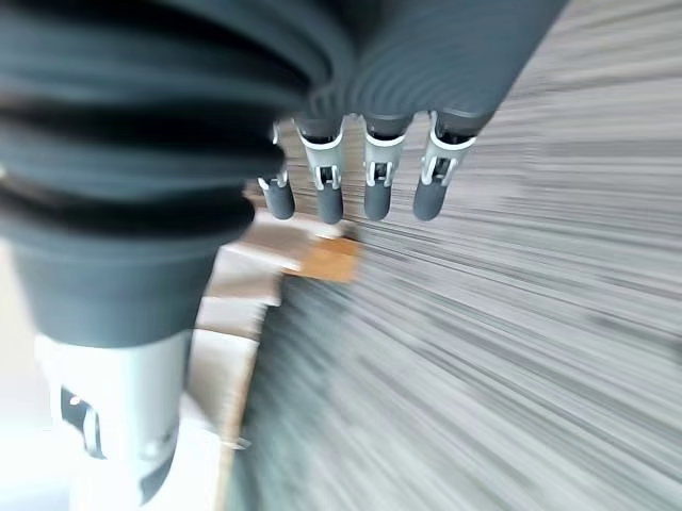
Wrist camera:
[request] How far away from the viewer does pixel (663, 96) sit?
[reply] about 43.5 centimetres
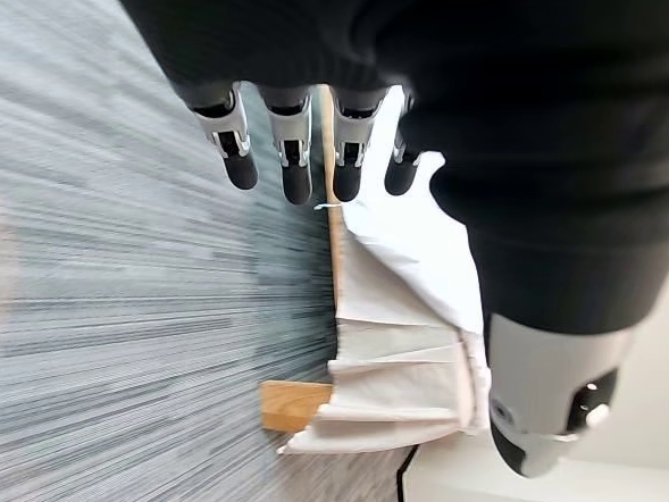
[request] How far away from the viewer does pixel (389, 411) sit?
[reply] about 76.6 centimetres
